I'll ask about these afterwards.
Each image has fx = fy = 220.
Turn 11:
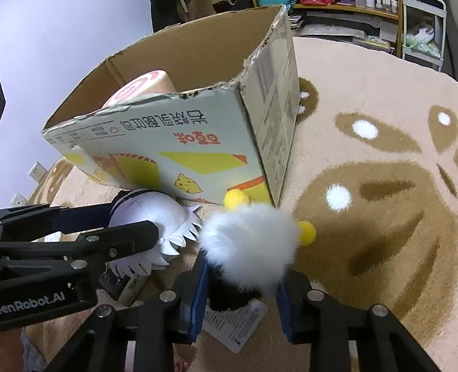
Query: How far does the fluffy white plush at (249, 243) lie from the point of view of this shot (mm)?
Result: 98
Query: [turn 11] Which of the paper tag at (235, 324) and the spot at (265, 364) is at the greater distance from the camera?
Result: paper tag at (235, 324)
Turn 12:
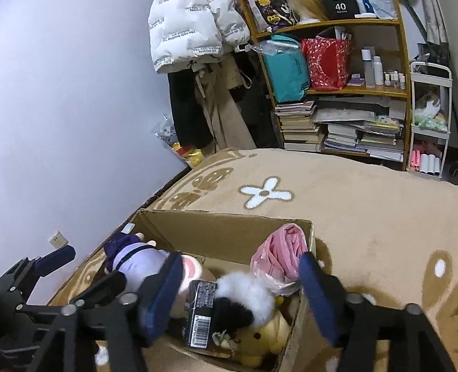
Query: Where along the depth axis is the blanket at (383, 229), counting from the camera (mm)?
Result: 262
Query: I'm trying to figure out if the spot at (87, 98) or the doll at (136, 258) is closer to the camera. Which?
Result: doll at (136, 258)
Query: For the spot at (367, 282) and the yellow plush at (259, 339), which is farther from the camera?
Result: spot at (367, 282)
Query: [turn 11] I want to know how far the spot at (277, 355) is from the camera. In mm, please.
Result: 102
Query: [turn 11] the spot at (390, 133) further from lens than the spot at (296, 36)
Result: No.
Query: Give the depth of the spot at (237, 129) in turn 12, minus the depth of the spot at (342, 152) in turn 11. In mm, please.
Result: 986
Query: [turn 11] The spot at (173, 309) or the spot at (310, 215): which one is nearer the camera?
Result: spot at (173, 309)
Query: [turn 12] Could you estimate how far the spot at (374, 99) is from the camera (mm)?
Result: 780
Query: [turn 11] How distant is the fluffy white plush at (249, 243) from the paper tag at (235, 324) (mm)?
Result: 68
